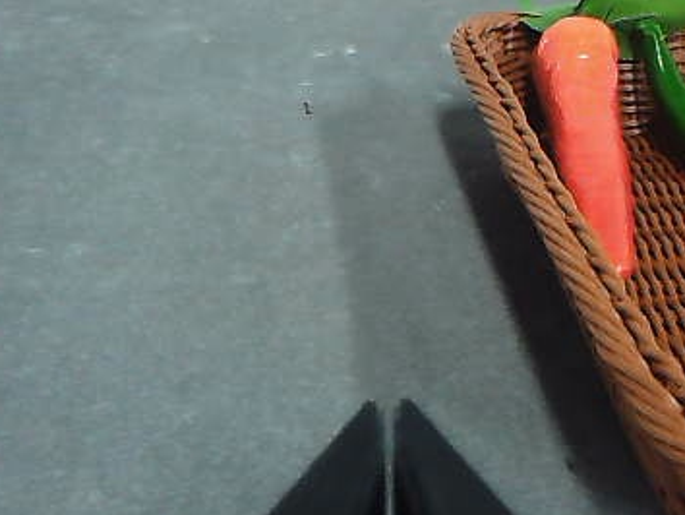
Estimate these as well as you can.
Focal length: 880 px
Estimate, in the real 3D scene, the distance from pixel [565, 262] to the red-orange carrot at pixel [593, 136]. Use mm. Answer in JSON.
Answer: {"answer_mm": 115}
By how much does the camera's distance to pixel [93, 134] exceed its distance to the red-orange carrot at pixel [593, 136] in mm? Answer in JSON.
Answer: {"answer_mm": 96}
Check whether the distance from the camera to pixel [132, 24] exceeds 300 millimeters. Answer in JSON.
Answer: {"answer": true}
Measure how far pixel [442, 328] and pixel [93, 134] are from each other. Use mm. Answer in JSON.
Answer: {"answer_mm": 222}
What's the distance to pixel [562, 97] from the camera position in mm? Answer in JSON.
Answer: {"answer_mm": 369}
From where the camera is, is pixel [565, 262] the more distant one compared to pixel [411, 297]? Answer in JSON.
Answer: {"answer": false}
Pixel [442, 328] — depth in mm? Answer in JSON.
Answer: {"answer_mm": 328}
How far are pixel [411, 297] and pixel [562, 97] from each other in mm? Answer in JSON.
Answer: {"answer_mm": 110}
